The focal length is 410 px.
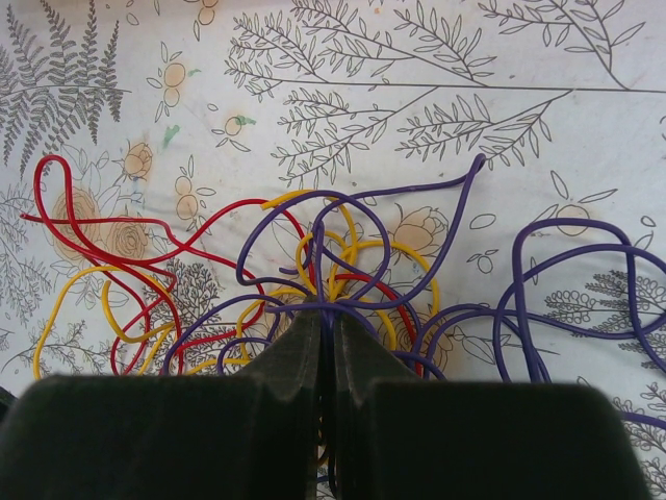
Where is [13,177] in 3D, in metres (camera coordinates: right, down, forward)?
(-0.190, -0.046, 0.239)

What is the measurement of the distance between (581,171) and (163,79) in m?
0.176

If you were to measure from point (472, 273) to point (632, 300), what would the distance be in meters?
0.044

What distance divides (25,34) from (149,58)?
0.102 meters

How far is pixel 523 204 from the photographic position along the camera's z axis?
0.127 meters

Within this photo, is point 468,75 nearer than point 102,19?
Yes

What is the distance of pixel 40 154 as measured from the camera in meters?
0.228

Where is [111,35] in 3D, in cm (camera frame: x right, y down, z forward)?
(-11.1, -10.9, 20.2)

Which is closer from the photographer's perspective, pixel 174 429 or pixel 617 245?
pixel 174 429

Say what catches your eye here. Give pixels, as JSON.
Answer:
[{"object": "purple cable", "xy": [319, 260]}]

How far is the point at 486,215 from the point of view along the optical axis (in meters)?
0.132

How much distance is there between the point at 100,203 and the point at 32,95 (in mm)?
85

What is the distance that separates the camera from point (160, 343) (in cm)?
19.2

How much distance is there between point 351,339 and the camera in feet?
0.332

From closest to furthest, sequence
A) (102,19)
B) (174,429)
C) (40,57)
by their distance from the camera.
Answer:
(174,429) → (102,19) → (40,57)

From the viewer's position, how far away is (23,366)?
0.240m

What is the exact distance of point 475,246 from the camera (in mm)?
133

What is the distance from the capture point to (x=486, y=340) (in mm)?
133
